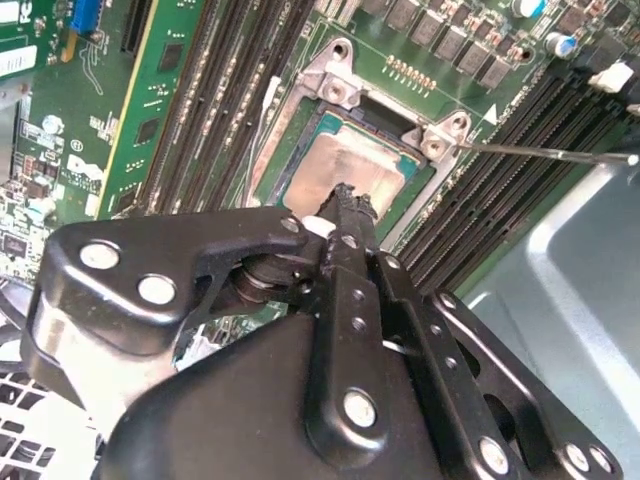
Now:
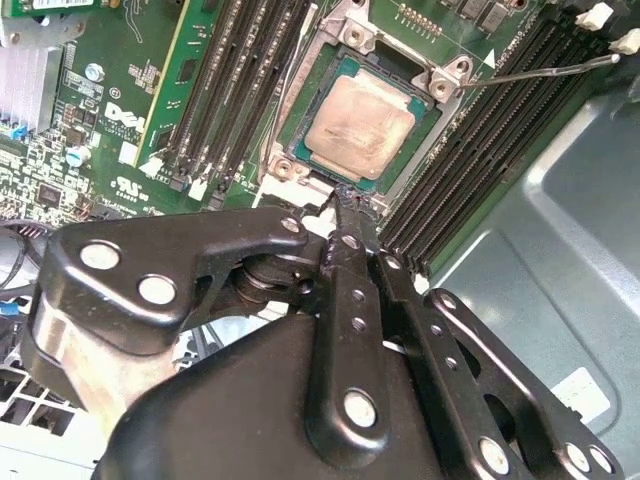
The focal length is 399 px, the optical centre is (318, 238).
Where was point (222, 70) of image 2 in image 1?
[190, 124]
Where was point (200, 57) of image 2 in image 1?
[164, 113]
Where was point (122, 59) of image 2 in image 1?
[82, 111]
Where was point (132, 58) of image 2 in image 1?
[93, 110]
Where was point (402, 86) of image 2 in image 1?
[390, 143]
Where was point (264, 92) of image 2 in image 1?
[237, 148]
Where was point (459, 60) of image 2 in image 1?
[455, 116]
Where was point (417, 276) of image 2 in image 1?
hidden
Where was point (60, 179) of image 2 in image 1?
[25, 230]
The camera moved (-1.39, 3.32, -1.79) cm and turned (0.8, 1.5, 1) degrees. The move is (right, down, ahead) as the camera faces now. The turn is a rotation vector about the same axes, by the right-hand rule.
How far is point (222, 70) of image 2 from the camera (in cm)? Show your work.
In image 1: (190, 124)
Lens distortion: small
Corrected for the turn = (190, 124) rotated by (-0.8, -1.5, -1) degrees = (177, 131)
Shift in y = 131 - 70 = 61 px
Pixels from centre = 131 - 238 = -107 px
Depth = (focal length · move down - pixels from centre · move ahead) / shift = (399 · 3.32 - (-107) · (-1.79)) / 61 = (1324.68 - 191.53) / 61 = 1133.15 / 61 = 18.6 cm
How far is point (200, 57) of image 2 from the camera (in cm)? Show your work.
In image 1: (164, 113)
Lens distortion: small
Corrected for the turn = (164, 113) rotated by (-0.8, -1.5, -1) degrees = (150, 121)
Shift in y = 121 - 57 = 64 px
Pixels from centre = 121 - 238 = -117 px
Depth = (focal length · move down - pixels from centre · move ahead) / shift = (399 · 3.32 - (-117) · (-1.79)) / 64 = (1324.68 - 209.43) / 64 = 1115.25 / 64 = 17.4 cm
